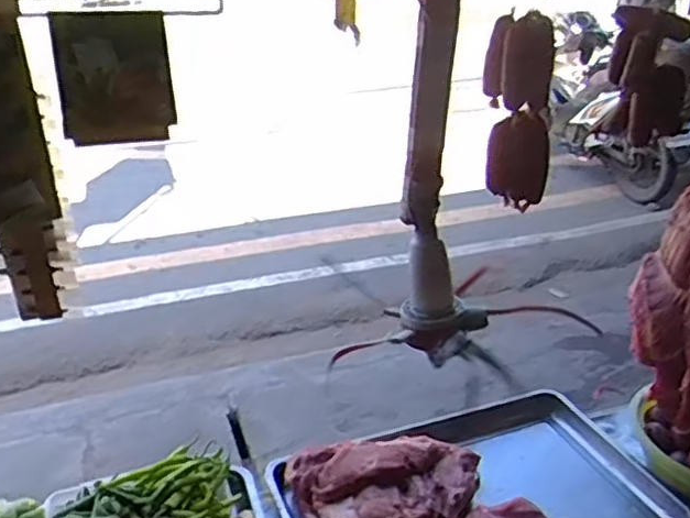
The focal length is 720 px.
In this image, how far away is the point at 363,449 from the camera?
3.791 ft

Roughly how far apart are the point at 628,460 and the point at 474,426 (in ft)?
0.899

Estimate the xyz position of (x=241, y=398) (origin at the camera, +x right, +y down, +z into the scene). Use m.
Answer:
(-0.387, 0.524, 2.719)

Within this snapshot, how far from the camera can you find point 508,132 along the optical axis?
77.5 centimetres

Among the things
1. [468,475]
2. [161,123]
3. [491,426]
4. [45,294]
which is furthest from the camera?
[491,426]

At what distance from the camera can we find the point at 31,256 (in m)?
0.729

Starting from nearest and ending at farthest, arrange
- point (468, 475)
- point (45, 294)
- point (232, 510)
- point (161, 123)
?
point (161, 123) < point (45, 294) < point (232, 510) < point (468, 475)

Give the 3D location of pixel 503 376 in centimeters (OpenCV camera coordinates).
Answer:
(59.2, 44.0, 267.3)

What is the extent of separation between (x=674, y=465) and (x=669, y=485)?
0.043 meters

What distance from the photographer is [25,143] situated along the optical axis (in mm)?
644

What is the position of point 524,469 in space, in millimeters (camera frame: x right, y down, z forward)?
(309, 362, 1231)

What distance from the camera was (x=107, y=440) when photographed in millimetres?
2588

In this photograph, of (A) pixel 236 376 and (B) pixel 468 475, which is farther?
(A) pixel 236 376

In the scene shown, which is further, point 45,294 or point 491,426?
point 491,426

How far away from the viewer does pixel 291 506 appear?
3.726 ft

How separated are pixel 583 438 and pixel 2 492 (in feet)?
6.480

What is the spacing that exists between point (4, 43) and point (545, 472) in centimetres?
103.8

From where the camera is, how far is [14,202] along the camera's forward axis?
0.654 m

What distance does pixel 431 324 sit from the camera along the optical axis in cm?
86.6

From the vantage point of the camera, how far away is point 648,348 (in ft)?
3.538

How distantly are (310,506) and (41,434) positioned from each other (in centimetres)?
171.1

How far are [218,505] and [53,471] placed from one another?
1.607 metres

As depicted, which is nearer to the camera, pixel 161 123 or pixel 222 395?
pixel 161 123
